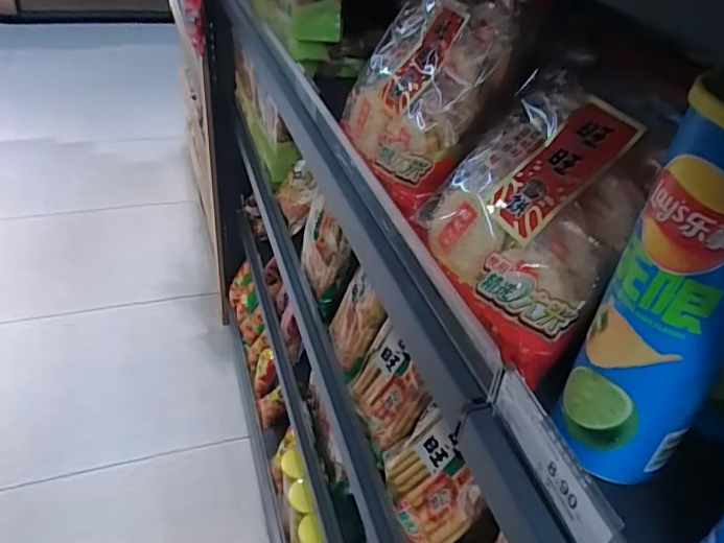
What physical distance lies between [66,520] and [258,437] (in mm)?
484

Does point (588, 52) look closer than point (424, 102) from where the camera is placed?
Yes

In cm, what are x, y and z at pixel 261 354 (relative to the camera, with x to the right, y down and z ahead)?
(-23.8, 19.7, 139.5)

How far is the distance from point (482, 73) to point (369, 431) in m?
0.402

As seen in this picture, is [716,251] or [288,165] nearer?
[716,251]

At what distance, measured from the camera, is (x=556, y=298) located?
358mm

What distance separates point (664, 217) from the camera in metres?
0.249

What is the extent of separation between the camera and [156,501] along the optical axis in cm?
141.3

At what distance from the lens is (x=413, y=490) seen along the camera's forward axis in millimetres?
581

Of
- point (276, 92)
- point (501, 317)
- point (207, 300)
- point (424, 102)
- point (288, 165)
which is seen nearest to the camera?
point (501, 317)

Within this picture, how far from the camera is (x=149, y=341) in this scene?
5.720 feet

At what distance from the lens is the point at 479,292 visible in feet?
1.305

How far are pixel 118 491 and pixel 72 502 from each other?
0.355ft

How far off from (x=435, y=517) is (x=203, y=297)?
4.380 ft

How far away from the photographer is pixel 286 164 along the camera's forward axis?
103.4 centimetres

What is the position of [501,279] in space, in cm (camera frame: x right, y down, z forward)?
(9.1, 0.5, 38.3)

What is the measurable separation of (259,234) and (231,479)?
602mm

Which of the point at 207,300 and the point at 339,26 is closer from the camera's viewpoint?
the point at 339,26

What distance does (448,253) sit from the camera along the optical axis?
43.3cm

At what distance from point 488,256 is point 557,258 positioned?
0.047 metres

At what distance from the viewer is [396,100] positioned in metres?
0.506

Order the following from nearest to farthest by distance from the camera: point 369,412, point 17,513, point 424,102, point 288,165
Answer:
point 424,102, point 369,412, point 288,165, point 17,513

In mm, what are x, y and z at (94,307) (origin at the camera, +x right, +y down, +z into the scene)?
(-823, 111, 1807)
